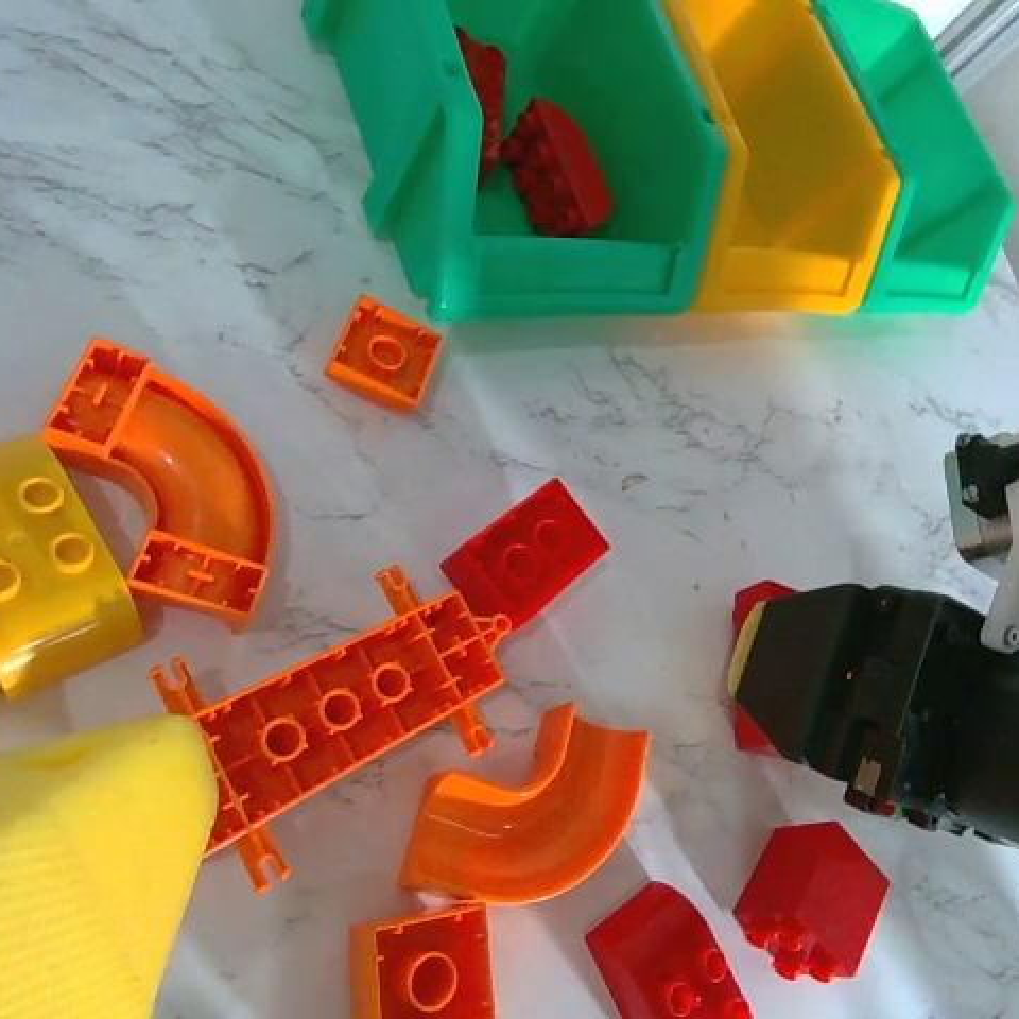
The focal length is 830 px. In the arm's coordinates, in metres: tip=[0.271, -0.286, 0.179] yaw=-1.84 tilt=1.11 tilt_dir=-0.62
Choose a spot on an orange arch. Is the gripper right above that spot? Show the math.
Orange arch: at (491, 843)
Spot straight below the gripper: (290, 853)
Offset right in the image: about 0.058 m
Offset up in the image: about 0.007 m
Image right, in the arm's axes = (cos(yaw), sin(yaw)) = (cos(-1.84), sin(-1.84)) = (-0.266, -0.964)
Image up, in the arm's axes = (-sin(yaw), cos(yaw)) = (0.964, -0.266)
Move = offset right * image right + offset up * image up = 0.058 * (-0.266, -0.964) + 0.007 * (0.964, -0.266) = (-0.009, -0.058) m
Goal = tip + move = (0.271, -0.286) + (-0.009, -0.058) = (0.262, -0.344) m
Length of the move = sqrt((-0.009)^2 + (-0.058)^2) = 0.059 m
Lined up (within 0.02 m)? 0.059 >= 0.02, so no
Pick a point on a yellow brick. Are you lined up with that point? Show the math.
Yellow brick: at (30, 567)
Spot straight below the gripper: (290, 853)
Offset right in the image: about -0.072 m
Offset up in the image: about 0.058 m
Image right, in the arm's axes = (cos(yaw), sin(yaw)) = (cos(-1.84), sin(-1.84)) = (-0.266, -0.964)
Image up, in the arm's axes = (-sin(yaw), cos(yaw)) = (0.964, -0.266)
Move = offset right * image right + offset up * image up = -0.072 * (-0.266, -0.964) + 0.058 * (0.964, -0.266) = (0.075, 0.054) m
Goal = tip + move = (0.271, -0.286) + (0.075, 0.054) = (0.346, -0.232) m
Length of the move = sqrt(0.075^2 + 0.054^2) = 0.092 m
Lined up (within 0.02 m)? 0.092 >= 0.02, so no
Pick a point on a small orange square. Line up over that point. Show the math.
Small orange square: at (383, 359)
Spot straight below the gripper: (290, 853)
Offset right in the image: about 0.003 m
Offset up in the image: about 0.158 m
Image right, in the arm's axes = (cos(yaw), sin(yaw)) = (cos(-1.84), sin(-1.84)) = (-0.266, -0.964)
Image up, in the arm's axes = (-sin(yaw), cos(yaw)) = (0.964, -0.266)
Move = offset right * image right + offset up * image up = 0.003 * (-0.266, -0.964) + 0.158 * (0.964, -0.266) = (0.152, -0.045) m
Goal = tip + move = (0.271, -0.286) + (0.152, -0.045) = (0.423, -0.331) m
Length of the move = sqrt(0.152^2 + (-0.045)^2) = 0.159 m
Lined up already (within 0.02 m)? 0.159 >= 0.02, so no
